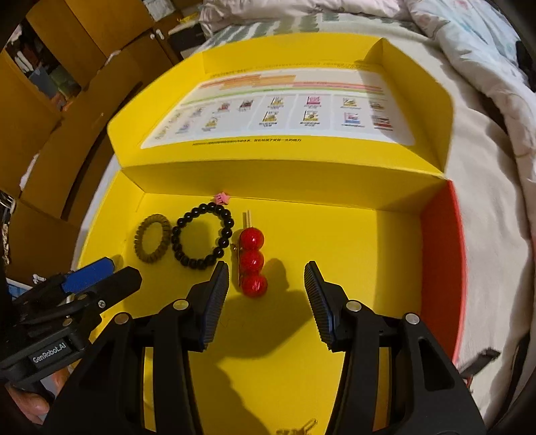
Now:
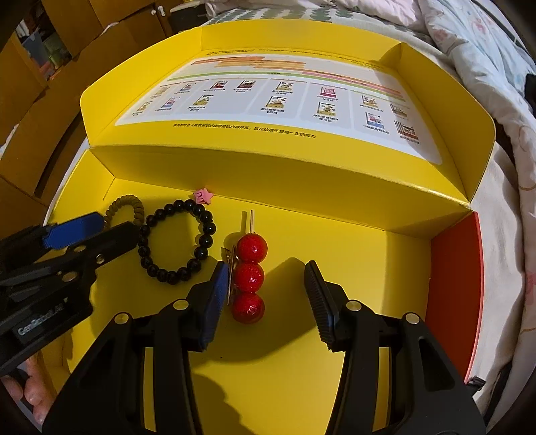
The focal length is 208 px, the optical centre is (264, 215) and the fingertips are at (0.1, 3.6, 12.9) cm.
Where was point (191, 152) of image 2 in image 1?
[208, 164]
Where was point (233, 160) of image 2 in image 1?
[240, 166]
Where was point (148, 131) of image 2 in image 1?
[171, 151]
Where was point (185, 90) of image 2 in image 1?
[197, 114]
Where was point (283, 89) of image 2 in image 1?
[276, 103]
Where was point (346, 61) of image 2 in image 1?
[333, 66]
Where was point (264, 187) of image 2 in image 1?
[268, 185]
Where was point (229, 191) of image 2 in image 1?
[242, 192]
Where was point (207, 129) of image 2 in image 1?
[219, 145]
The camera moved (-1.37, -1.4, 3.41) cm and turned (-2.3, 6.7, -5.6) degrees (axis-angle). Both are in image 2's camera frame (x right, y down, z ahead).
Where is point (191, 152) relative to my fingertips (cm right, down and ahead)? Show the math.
Same point in image 1: (208, 164)
Lens distortion: small
Corrected for the turn = (208, 164) rotated by (2.3, -6.7, 5.6) degrees = (186, 146)
Disparity in y = 146 - 152 = -6 px, too small to triangulate
Depth by eye ≈ 12.1 cm
Right of the camera ≈ -4.6 cm
Down from the camera ≈ -4.0 cm
From the fingertips = (right, down, depth) - fingertips = (-4.6, -4.0, 12.1) - (0.1, 3.6, 12.9) = (-4.7, -7.6, -0.8) cm
If I closed now, would that point be between the fingertips? no
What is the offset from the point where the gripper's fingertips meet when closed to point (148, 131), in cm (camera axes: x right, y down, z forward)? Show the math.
Same point in image 1: (171, 151)
Lens distortion: too large to triangulate
Depth by eye ≈ 13.3 cm
Right of the camera ≈ -8.9 cm
Down from the camera ≈ -6.5 cm
From the fingertips = (right, down, depth) - fingertips = (-8.9, -6.5, 13.3) - (0.1, 3.6, 12.9) = (-9.0, -10.1, 0.4) cm
If I closed now, would that point be between the fingertips? no
